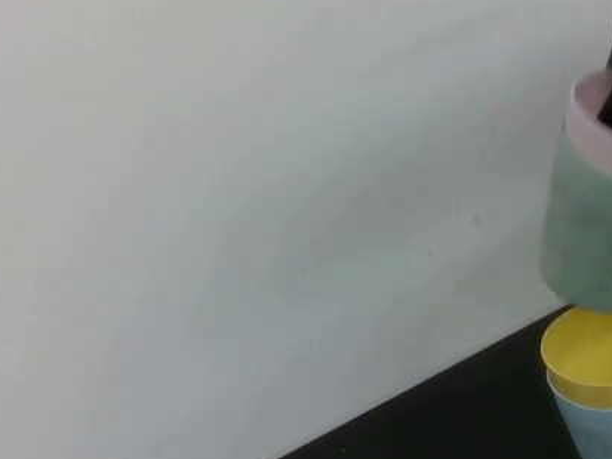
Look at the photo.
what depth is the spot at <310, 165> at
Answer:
~24.0 in.
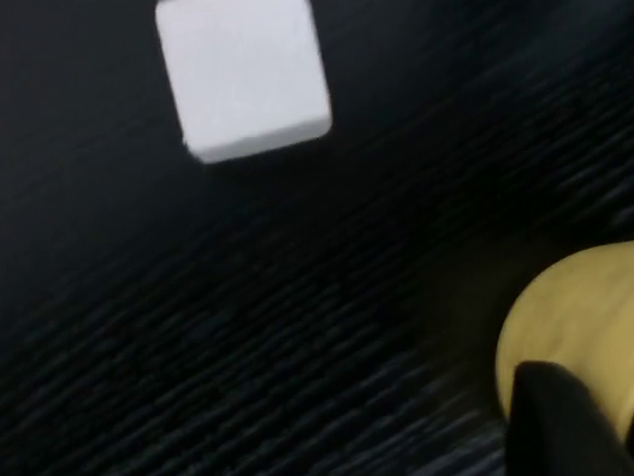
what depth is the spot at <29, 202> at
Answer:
~8.5 in.
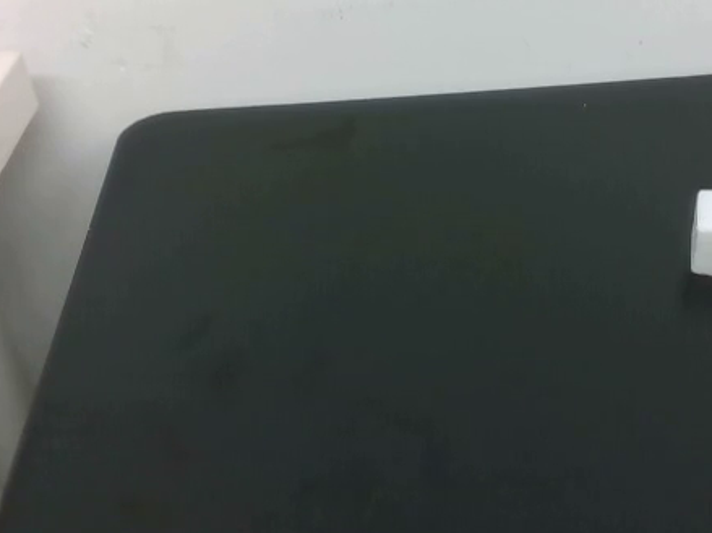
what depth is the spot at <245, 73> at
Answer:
~25.3 in.
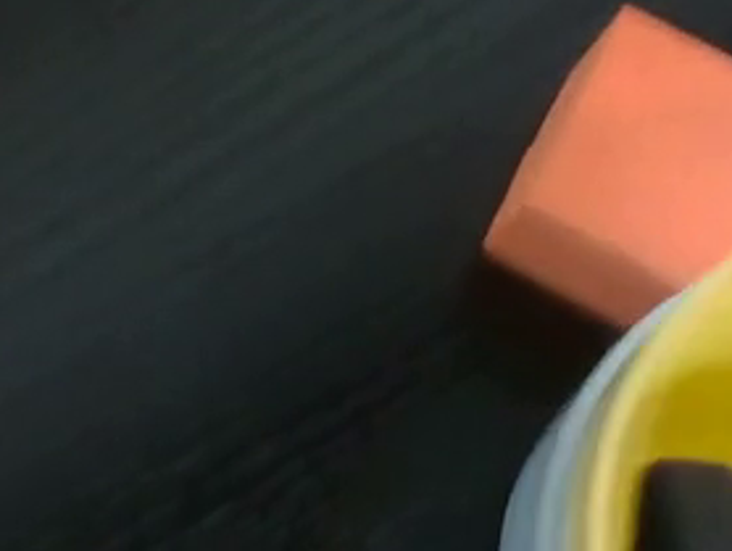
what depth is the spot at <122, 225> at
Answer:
~12.2 in.
